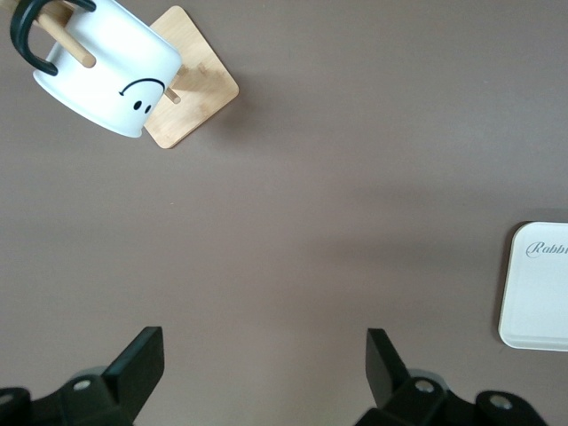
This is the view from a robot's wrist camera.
Question: How far is the cup laterally from where the fingertips are, in millimetres? Count right as positive.
Answer: -130

Question: Would moving the gripper 300 millimeters in its pointing direction leave it still before the cup? (yes/no)
Answer: no

Question: What's the image-vertical offset of the cup from the gripper's line in the wrist camera, in millimetres? Count down as positive.
Answer: -153

